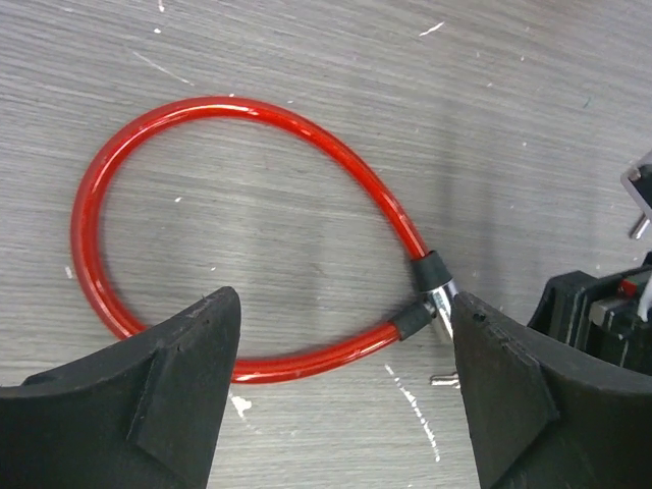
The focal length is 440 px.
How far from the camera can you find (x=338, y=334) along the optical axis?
285 mm

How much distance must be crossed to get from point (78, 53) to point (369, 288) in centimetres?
22.1

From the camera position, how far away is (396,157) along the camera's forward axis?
30.7cm

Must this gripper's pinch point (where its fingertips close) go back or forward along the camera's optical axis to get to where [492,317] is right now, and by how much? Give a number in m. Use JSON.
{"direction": "back", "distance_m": 0.040}

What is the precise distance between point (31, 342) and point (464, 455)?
0.917ft

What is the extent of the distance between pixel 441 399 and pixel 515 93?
0.243 metres

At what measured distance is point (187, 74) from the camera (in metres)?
0.271

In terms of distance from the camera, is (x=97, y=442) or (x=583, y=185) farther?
(x=583, y=185)

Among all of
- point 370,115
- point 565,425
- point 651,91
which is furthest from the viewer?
point 651,91

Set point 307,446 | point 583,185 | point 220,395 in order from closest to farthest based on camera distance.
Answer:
1. point 220,395
2. point 307,446
3. point 583,185

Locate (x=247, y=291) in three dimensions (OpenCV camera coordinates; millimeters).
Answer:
(-48, 29, 271)

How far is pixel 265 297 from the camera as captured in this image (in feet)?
0.899

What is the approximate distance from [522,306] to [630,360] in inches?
5.67

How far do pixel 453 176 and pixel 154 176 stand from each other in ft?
0.663

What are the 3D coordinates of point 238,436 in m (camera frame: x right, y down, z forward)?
(-0.051, 0.114, 0.263)

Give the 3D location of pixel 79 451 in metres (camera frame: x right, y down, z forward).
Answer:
(-0.035, 0.029, 0.064)

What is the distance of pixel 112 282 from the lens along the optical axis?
0.824 ft

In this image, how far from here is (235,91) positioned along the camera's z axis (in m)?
0.278

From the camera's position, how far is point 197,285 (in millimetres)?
263

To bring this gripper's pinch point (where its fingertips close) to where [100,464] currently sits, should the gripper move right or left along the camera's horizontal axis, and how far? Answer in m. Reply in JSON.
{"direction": "left", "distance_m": 0.041}

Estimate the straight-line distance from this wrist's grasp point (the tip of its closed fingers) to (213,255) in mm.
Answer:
139

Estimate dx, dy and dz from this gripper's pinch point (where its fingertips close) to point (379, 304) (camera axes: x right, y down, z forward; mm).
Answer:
(30, 21, 146)

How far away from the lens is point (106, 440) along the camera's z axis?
69 millimetres

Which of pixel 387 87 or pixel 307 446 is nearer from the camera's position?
pixel 307 446

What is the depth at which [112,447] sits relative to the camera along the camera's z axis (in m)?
0.071

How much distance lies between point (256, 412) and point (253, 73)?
0.689 feet
